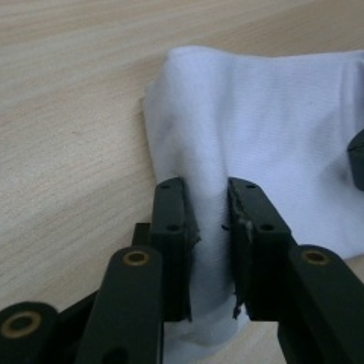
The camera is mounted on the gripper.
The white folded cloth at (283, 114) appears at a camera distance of 13.4 cm.
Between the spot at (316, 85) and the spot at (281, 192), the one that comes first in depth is the spot at (281, 192).
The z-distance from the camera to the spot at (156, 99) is 10.1 cm.
